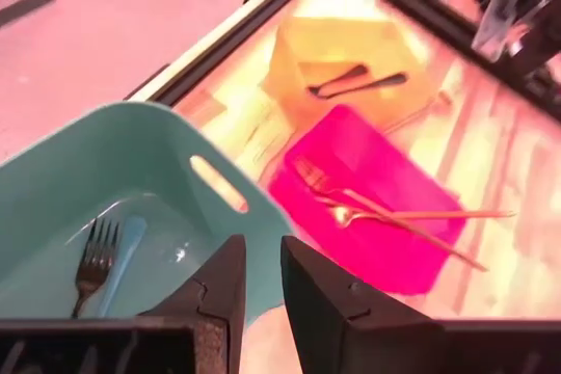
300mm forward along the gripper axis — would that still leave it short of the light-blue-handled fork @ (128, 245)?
no
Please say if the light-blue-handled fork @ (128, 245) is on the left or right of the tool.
left
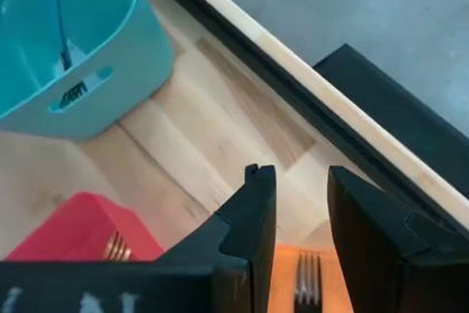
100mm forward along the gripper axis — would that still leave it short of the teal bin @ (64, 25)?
yes
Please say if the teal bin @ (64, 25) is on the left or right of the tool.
left
